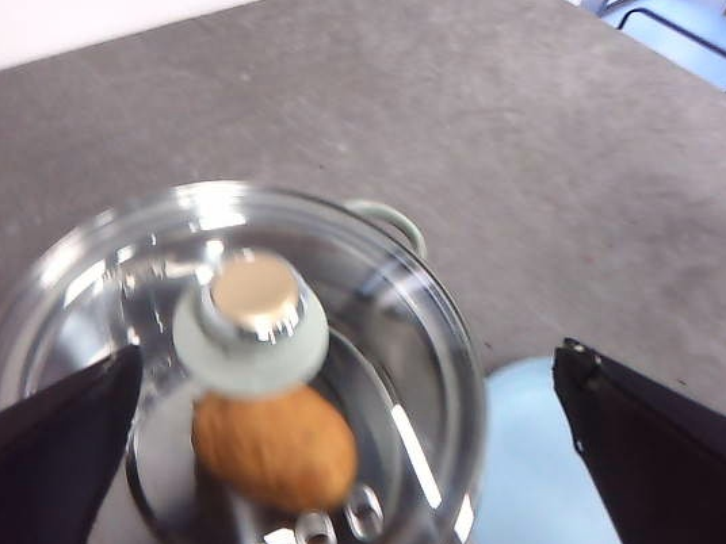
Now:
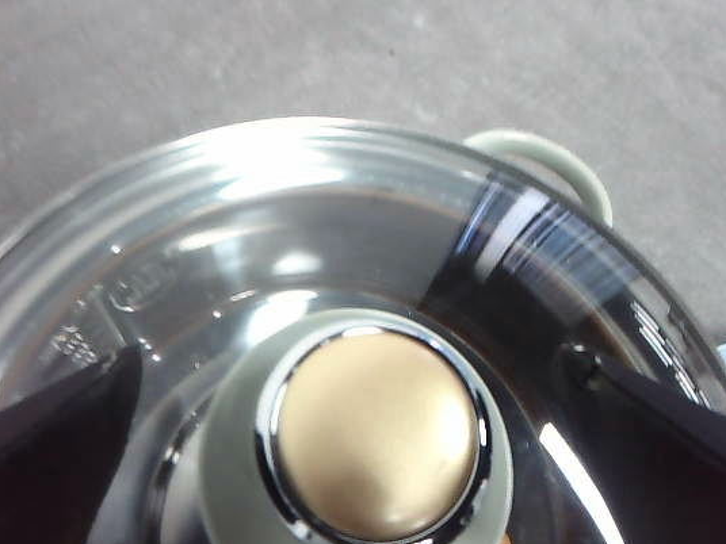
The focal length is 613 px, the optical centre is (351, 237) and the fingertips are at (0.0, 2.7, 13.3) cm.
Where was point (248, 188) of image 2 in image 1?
[207, 224]
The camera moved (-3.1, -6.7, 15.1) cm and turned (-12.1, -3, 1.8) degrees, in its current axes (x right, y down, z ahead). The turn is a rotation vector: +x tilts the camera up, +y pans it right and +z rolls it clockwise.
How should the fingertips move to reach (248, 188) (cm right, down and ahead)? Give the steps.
Same point in image 1: (207, 224)
Lens distortion: small
With the camera's turn undone = (207, 224) rotated by (12.1, 3, -1.8) degrees = (235, 97)
Parallax in y = 97 − 188 = -91 px
Pixels from centre = 97 − 237 = -140 px
Depth = (focal length × move down − pixels from centre × move ahead) / parallax = (613 × (-6.7) − (-140) × 15.1) / (-91) = (-4107.1 − (-2114)) / (-91) = -1993.1 / (-91) = 21.9 cm
Right of the camera = (x − centre x) × depth / focal length = (248 − 351) × 21.9 / 613 = -3.7 cm
Down from the camera = (y − centre y) × depth / focal length = (188 − 237) × 21.9 / 613 = -1.8 cm
Offset = (right, down, depth) − fingertips = (-3.7, -1.8, 21.9) − (0.0, 2.7, 13.3) = (-3.7, -4.5, 8.6) cm
Would the fingertips close on that exact spot? no
